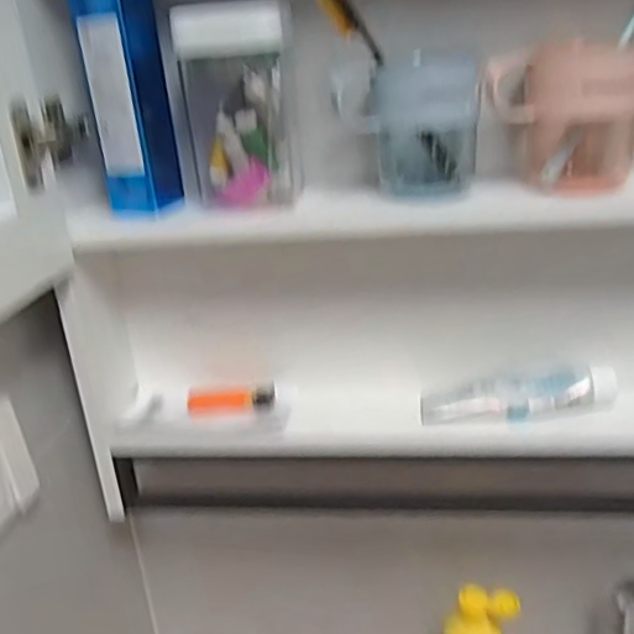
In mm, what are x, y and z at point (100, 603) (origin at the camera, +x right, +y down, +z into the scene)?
(-213, 283, 690)

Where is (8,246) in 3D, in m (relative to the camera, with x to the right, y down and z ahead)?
(-0.217, -0.050, 0.494)

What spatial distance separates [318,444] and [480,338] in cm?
17.9

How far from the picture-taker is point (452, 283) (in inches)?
25.68

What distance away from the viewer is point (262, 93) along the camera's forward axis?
530 millimetres

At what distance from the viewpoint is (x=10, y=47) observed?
0.480 meters

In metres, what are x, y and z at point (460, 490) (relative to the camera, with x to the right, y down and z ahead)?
(0.134, 0.161, 0.652)

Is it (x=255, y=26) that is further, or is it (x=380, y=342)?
(x=380, y=342)

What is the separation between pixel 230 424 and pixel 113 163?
0.250 m

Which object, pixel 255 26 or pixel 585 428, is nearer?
pixel 255 26

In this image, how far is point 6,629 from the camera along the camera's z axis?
530 millimetres

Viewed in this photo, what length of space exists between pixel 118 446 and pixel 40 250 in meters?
0.209

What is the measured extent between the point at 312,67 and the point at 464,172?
15.2 cm

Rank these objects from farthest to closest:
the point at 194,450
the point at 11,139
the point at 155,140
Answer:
the point at 194,450, the point at 155,140, the point at 11,139

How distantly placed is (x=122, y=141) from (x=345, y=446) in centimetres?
32.3

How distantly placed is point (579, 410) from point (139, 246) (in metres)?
0.399

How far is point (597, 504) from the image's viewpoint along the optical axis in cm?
60.8

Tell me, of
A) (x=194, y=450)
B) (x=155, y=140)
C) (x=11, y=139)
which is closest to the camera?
(x=11, y=139)

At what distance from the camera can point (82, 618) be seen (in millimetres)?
644

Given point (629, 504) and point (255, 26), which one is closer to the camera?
point (255, 26)

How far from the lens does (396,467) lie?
66.3 cm

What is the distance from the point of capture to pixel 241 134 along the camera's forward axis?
1.794ft

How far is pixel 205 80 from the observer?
0.535 meters
